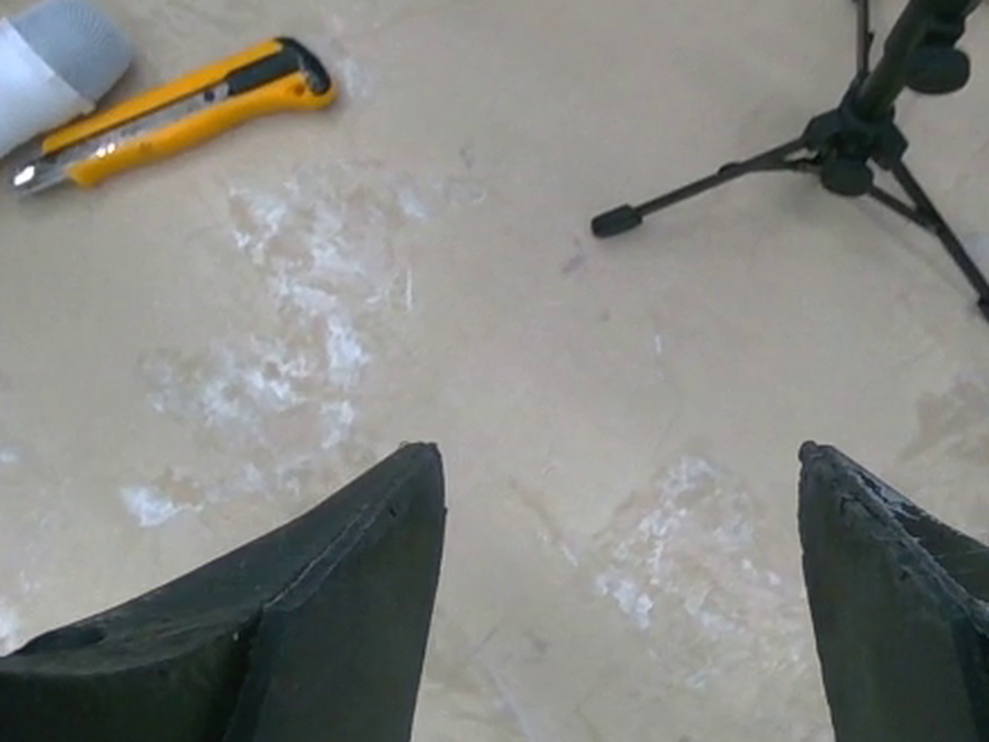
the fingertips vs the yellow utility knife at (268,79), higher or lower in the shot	lower
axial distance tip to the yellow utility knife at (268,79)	29.2 cm
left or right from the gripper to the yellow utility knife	left
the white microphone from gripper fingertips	37.6 cm
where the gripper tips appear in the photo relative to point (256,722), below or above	above
